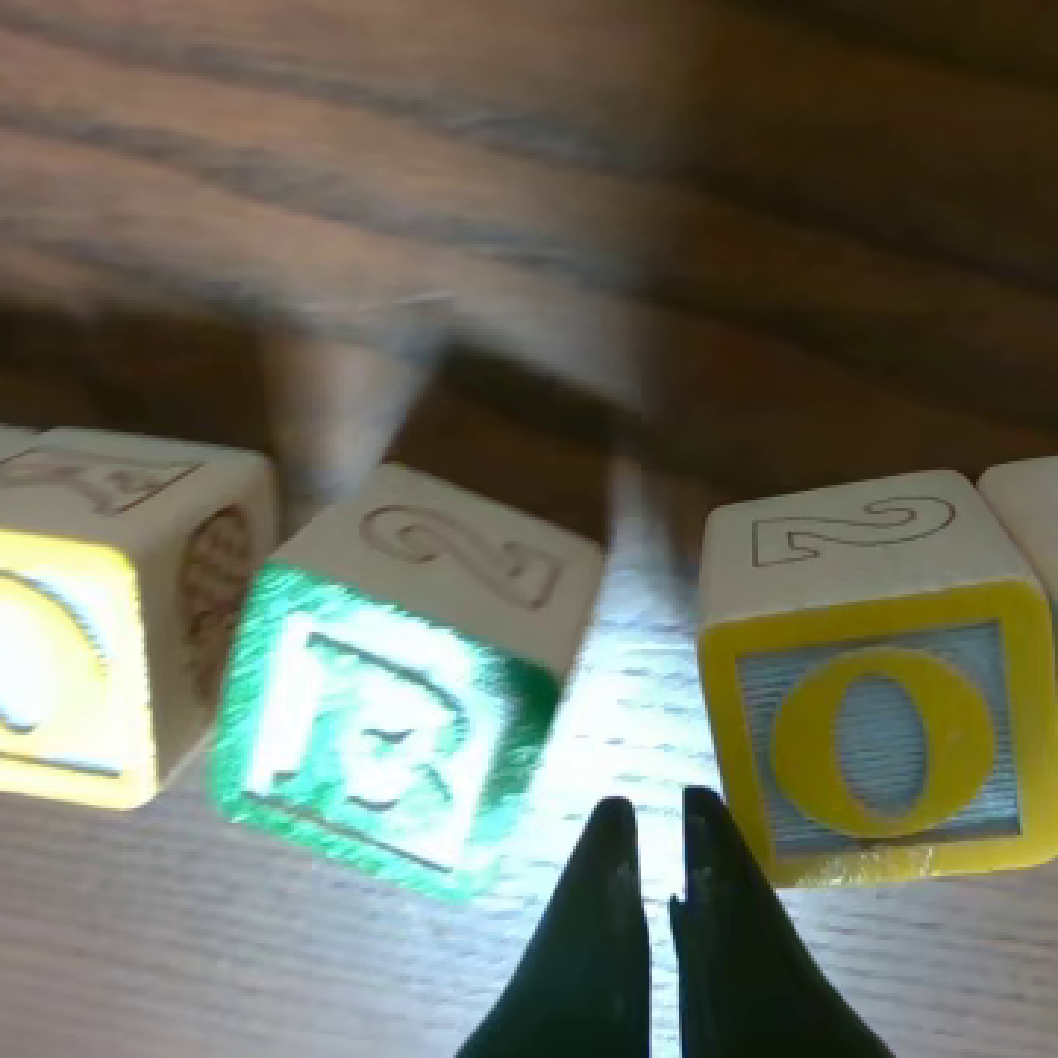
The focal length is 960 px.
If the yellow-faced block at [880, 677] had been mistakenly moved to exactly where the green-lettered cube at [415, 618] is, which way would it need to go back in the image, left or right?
right
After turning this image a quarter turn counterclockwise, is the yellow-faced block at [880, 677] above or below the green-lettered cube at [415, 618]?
above
